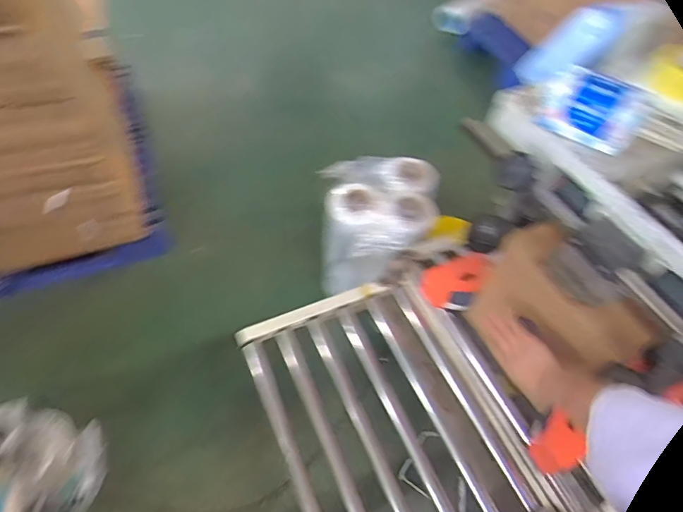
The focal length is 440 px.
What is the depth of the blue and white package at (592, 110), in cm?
70.3
